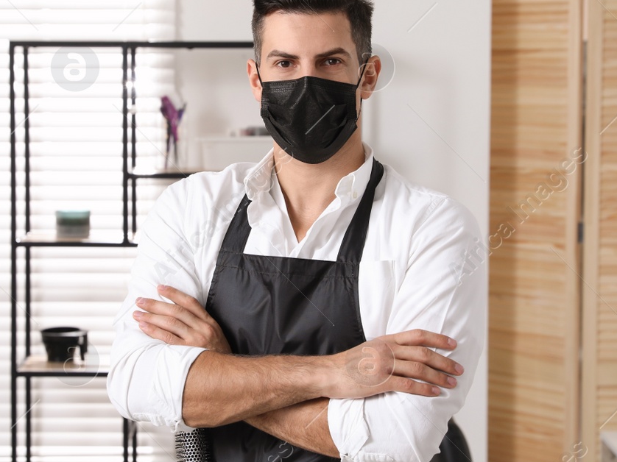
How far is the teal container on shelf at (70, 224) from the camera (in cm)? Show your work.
Opposite edges: (56, 224), (89, 224)
True span ≈ 10.5 cm
Span in the image = 89 − 56 = 33 px
Focal length ≈ 850 px
Distance = focal length × true span ÷ span in the image = 850 × 10.5 ÷ 33 = 270.5 cm
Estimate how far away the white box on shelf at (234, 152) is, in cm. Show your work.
Opposite edges: (198, 150), (271, 146)
True span ≈ 22.6 cm
Span in the image = √((271 − 198)² + (150 − 146)²) = 73 px
Distance = focal length × true span ÷ span in the image = 850 × 22.6 ÷ 73 = 263.2 cm
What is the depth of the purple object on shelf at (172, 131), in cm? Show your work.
Opposite edges: (168, 96), (165, 168)
True span ≈ 22.8 cm
Span in the image = √((168 − 165)² + (168 − 96)²) = 72 px
Distance = focal length × true span ÷ span in the image = 850 × 22.8 ÷ 72 = 269.2 cm
